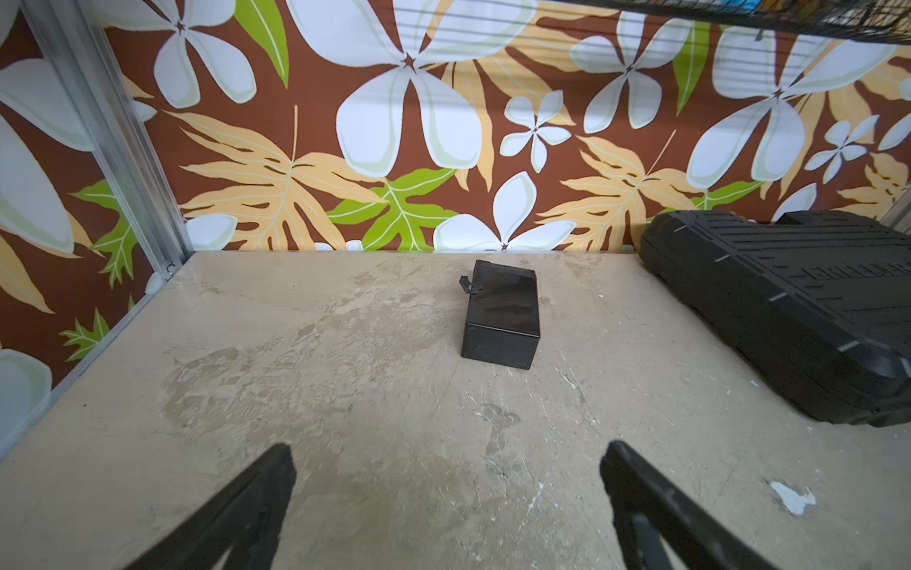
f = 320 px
Input: width of the small black box in mm?
Output: 70 mm
Input: What's the depth of the small black box in this frame in mm?
Output: 292 mm
Input: Check the length of the small black box. (in mm)
Output: 103 mm
